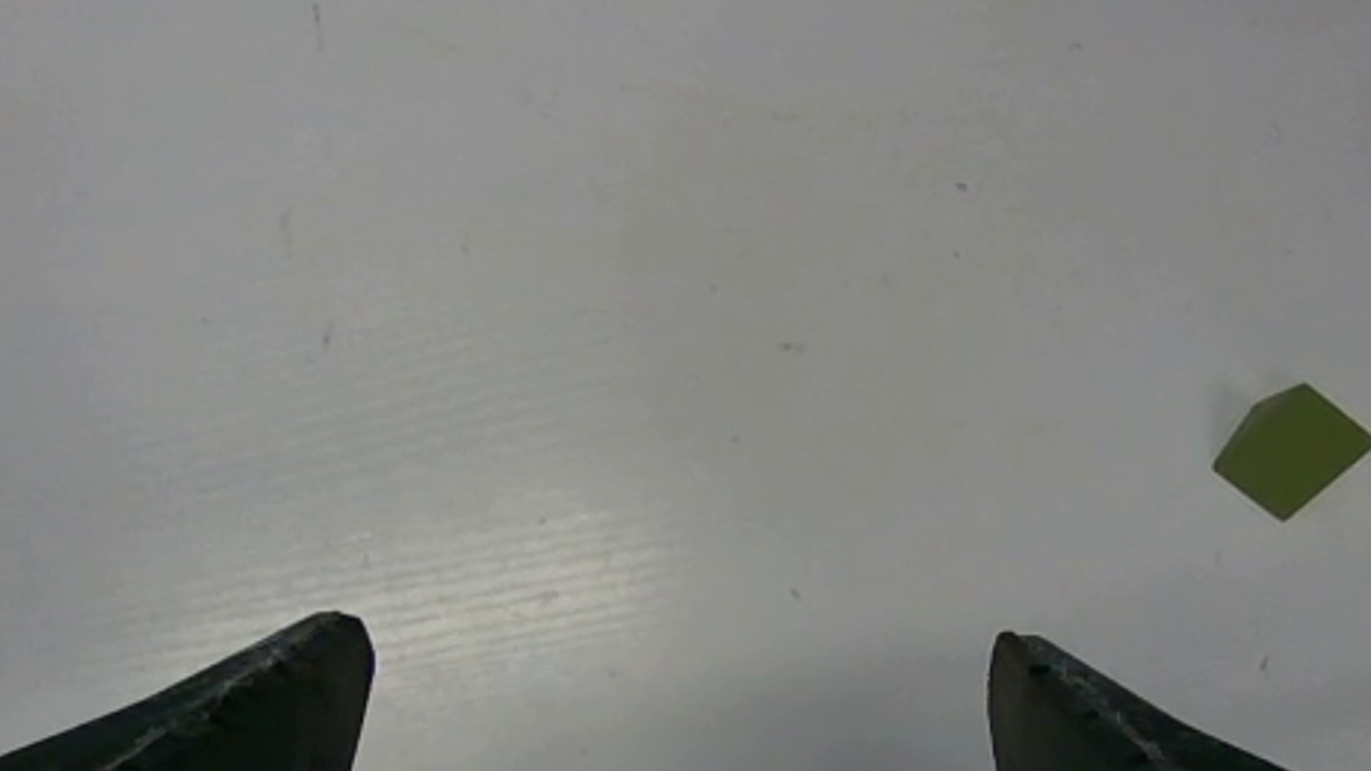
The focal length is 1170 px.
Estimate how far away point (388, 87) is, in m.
0.364
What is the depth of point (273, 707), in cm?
12.1
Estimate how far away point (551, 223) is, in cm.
36.2
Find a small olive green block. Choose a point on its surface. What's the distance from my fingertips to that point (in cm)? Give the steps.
Where the fingertips would meet: at (670, 652), depth ≈ 14.9 cm
Small olive green block: at (1292, 444), depth ≈ 35.4 cm
Forward = object depth − fingertip depth = 35.4 − 14.9 = 20.5 cm
Right of the fingertips ≈ 18.2 cm
Down from the fingertips ≈ -4.0 cm
Distance = √(forward² + right² + down²) = √(20.5² + 18.2² + (-4.0)²) = 27.7 cm
